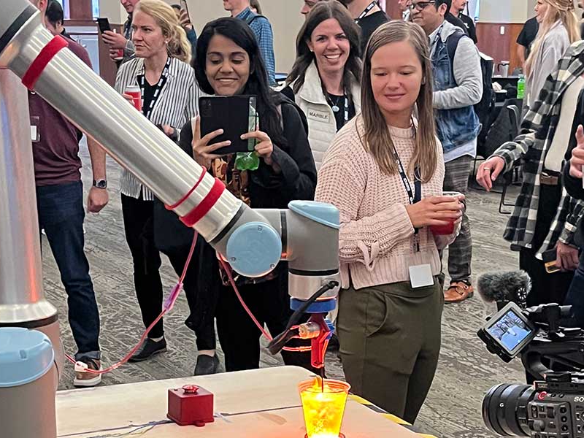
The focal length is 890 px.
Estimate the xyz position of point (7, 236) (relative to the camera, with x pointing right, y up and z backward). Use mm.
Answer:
(-300, -18, -944)

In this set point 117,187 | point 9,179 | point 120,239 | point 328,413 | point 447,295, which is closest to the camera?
point 9,179

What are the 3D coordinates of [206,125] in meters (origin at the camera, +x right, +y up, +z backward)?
(-0.27, 0.30, -2.84)

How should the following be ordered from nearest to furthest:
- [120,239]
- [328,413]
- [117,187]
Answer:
[328,413]
[120,239]
[117,187]

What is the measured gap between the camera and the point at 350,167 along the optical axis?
94.6 inches

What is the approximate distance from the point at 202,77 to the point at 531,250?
1358 mm

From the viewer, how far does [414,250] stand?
2.47 m

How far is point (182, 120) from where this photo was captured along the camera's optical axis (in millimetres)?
3749

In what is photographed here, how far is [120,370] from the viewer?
12.9ft

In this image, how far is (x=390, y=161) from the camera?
244cm

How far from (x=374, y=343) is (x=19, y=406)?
166 centimetres

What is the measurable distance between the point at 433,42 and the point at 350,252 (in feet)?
8.98

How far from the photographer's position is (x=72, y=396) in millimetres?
1804

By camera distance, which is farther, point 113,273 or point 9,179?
point 113,273

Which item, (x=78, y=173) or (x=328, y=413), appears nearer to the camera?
(x=328, y=413)

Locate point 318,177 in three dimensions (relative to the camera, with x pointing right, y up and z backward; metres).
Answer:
(0.07, 0.12, -2.49)

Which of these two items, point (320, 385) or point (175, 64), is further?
point (175, 64)

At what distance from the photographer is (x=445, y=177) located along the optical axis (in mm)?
4834

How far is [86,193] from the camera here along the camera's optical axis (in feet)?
25.1

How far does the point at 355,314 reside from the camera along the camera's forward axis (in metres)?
2.45

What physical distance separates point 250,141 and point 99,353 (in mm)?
1459

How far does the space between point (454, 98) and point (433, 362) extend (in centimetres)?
246

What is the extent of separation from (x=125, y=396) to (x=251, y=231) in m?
0.96
